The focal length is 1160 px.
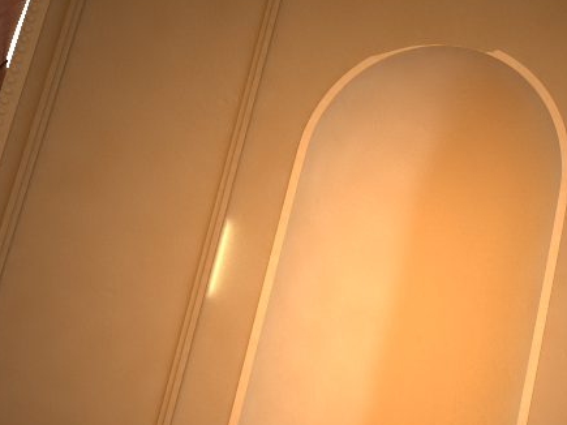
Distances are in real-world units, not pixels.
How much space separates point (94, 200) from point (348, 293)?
3.22 ft

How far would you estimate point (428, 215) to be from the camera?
4.44 m

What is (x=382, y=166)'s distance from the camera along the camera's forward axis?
4441mm

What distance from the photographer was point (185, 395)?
384cm

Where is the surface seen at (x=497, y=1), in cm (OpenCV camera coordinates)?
(77, -76, 420)

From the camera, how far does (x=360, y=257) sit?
435 cm

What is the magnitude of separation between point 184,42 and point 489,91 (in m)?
1.12

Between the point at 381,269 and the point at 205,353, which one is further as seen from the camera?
the point at 381,269

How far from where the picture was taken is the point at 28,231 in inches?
156

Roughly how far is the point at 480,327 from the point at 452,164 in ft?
2.18

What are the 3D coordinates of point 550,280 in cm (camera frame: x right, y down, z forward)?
(88, 22, 376)

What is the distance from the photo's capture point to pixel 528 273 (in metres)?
4.07

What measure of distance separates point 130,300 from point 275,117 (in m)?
0.82

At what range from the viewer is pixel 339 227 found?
4327mm

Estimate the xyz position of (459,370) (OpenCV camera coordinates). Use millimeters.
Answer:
(642, 577, 4162)

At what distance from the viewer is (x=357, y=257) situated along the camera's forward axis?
4.35 metres

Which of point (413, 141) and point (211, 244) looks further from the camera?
point (413, 141)

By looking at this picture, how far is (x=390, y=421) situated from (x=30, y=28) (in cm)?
187

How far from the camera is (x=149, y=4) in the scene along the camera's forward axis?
14.0ft

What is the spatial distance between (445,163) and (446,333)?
2.19 ft
